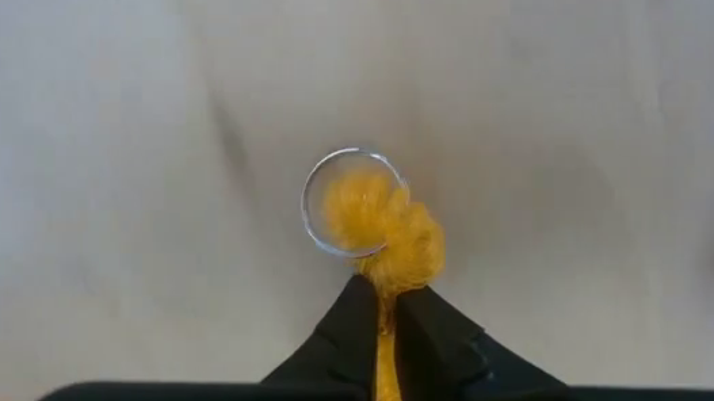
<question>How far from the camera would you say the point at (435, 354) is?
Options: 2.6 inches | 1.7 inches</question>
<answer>2.6 inches</answer>
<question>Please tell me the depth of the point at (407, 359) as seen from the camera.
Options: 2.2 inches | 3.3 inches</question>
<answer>3.3 inches</answer>
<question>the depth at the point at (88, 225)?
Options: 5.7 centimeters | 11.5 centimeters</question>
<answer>11.5 centimeters</answer>
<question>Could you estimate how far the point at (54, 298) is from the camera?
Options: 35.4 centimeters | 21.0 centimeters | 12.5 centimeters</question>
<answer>12.5 centimeters</answer>
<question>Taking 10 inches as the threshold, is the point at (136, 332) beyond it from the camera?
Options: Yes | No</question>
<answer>No</answer>
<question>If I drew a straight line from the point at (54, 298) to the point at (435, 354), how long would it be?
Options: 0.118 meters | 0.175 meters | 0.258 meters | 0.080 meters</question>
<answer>0.118 meters</answer>
